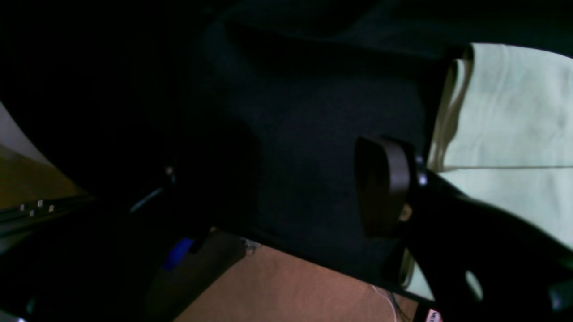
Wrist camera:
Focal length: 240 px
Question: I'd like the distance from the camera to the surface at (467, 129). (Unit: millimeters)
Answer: The depth of the surface at (467, 129) is 164 millimeters.

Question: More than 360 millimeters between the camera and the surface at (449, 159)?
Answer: no

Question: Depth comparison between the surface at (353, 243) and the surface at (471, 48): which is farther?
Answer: Comparing how far the surface at (353, 243) and the surface at (471, 48) are from the camera, the farther is the surface at (353, 243).

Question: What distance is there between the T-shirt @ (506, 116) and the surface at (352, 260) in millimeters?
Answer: As the crow flies, the T-shirt @ (506, 116) to the surface at (352, 260) is 153 millimeters.

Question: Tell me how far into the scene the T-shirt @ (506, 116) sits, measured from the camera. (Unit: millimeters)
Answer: Relative to the camera, the T-shirt @ (506, 116) sits at a depth of 158 millimeters.

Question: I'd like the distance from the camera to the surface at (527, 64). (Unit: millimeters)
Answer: The image puts the surface at (527, 64) at a depth of 149 millimeters.

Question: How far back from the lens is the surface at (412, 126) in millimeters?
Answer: The surface at (412, 126) has a depth from the camera of 182 millimeters.

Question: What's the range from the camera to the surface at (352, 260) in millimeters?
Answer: Relative to the camera, the surface at (352, 260) sits at a depth of 208 millimeters.

